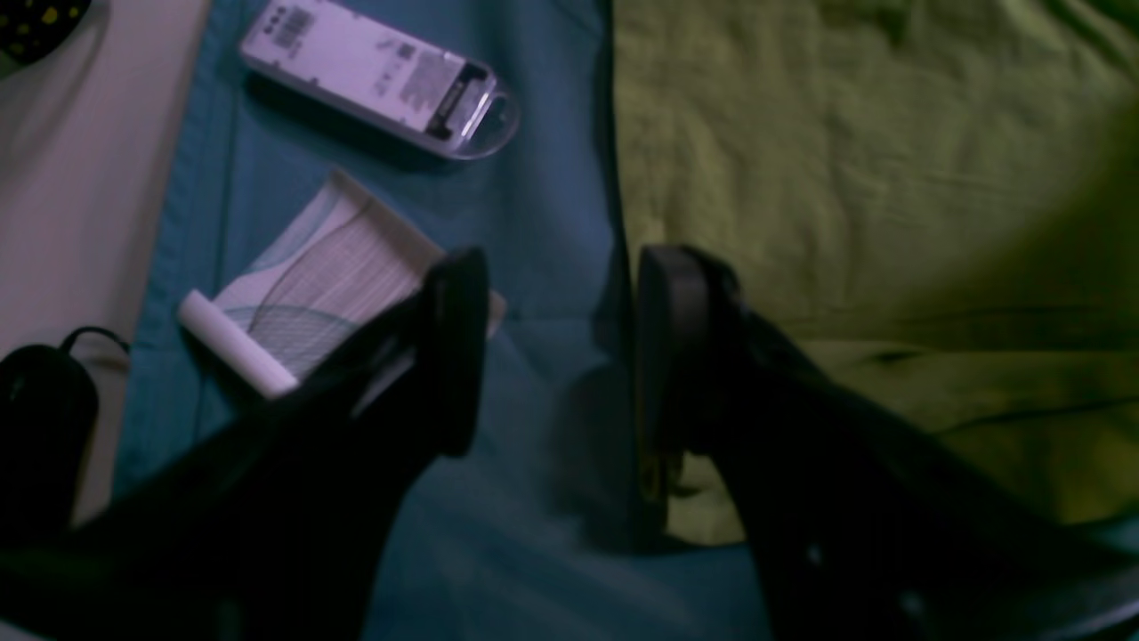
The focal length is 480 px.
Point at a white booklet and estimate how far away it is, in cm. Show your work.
Location: (345, 263)
Endpoints: (223, 359), (395, 214)
Size in the image = sqrt((395 - 223)^2 + (359 - 214)^2) = 225 px
Real size: about 10.0 cm
Depth = focal length * real size / size in the image = 480 * 10.0 / 225 = 21.3 cm
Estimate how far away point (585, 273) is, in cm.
23.1
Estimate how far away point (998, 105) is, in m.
0.24
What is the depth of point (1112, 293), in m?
0.21
